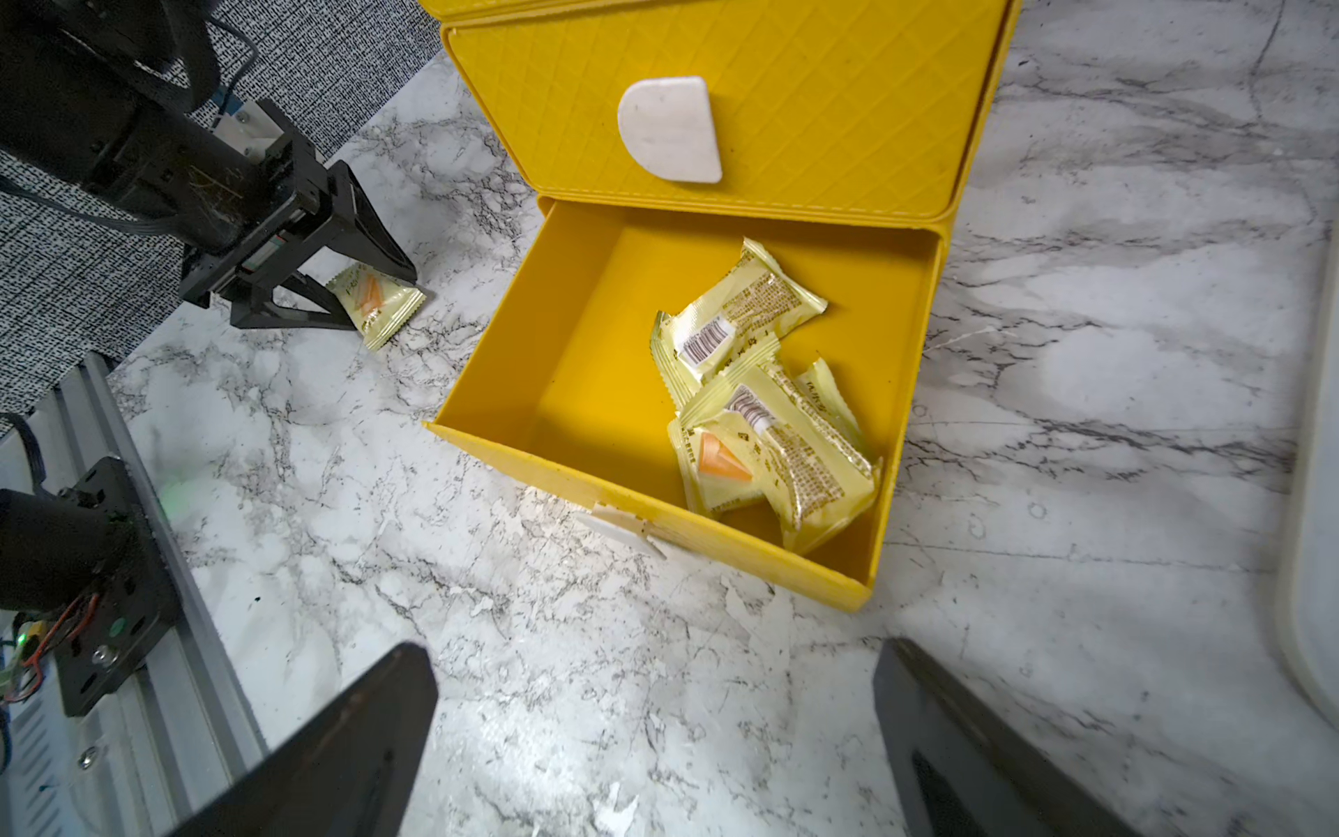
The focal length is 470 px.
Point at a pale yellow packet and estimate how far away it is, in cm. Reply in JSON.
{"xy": [379, 300], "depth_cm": 35.0}
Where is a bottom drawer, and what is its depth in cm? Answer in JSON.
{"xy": [560, 408], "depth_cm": 27.2}
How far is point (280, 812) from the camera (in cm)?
6.2
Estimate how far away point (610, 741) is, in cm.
19.1
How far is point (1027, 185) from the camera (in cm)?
24.8
